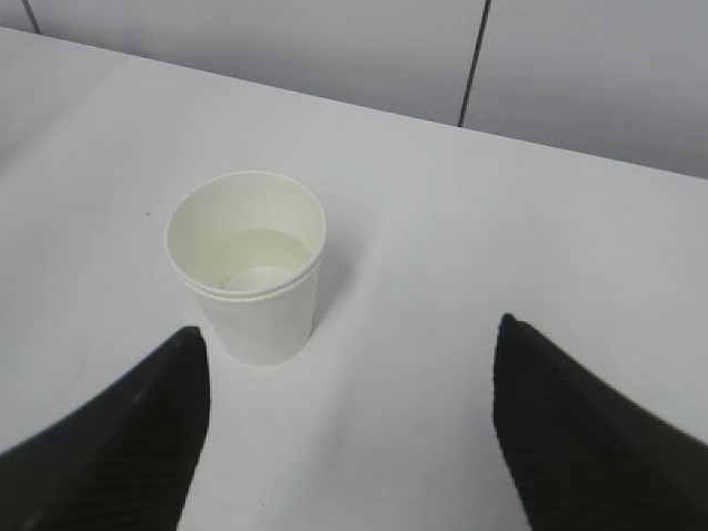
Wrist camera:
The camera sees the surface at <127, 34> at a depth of 50.5 cm.
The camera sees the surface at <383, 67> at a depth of 45.3 cm.
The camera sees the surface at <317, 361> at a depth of 31.4 cm.
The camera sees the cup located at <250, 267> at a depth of 33.0 cm.
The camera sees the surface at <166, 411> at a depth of 9.5 cm.
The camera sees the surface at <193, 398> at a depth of 10.7 cm.
